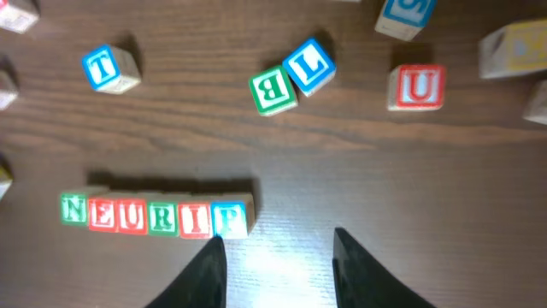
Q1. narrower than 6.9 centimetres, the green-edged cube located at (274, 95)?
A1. Yes

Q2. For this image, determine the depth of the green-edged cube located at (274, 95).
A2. 21.4 centimetres

